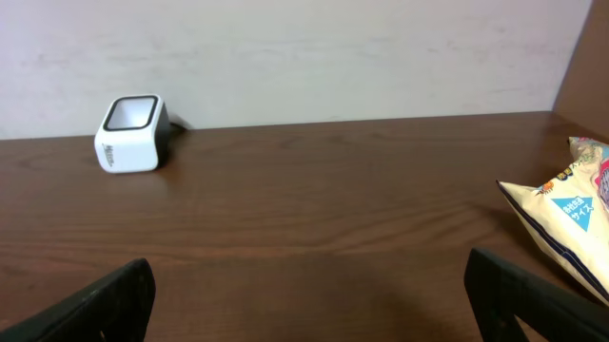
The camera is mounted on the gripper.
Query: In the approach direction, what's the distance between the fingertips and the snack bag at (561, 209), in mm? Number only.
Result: 160
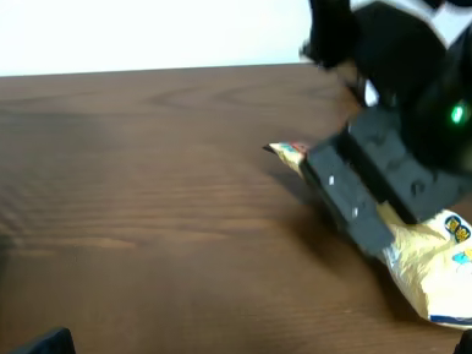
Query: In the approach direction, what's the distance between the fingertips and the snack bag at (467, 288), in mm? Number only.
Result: 124
